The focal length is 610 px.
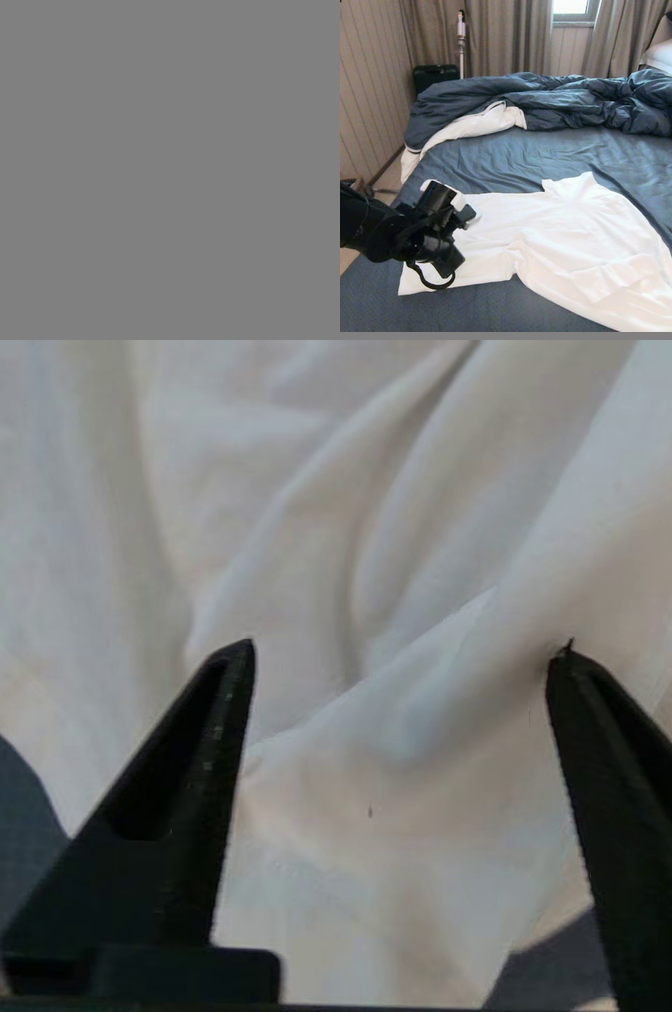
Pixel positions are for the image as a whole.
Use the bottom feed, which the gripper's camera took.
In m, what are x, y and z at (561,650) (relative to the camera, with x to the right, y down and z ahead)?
(0.045, -0.005, 0.120)

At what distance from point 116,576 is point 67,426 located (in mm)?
42

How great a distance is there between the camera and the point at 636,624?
0.393 feet

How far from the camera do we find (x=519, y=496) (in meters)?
0.142

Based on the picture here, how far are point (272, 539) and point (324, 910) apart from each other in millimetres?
98

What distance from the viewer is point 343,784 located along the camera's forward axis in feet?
0.503

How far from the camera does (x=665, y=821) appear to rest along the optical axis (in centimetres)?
7.8

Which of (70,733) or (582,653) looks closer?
(582,653)

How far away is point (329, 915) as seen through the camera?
161 millimetres

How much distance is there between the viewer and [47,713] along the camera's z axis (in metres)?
0.191

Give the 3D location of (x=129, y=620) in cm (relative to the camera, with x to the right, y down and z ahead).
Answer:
(-5.6, -1.5, 16.8)

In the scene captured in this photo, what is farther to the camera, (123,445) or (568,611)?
(123,445)

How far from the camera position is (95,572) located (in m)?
0.170

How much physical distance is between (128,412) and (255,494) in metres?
0.043

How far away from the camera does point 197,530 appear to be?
0.164 m

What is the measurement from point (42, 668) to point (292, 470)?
100mm

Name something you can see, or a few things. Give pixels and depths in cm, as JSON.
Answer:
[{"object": "white cloth", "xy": [408, 526], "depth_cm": 14.8}]
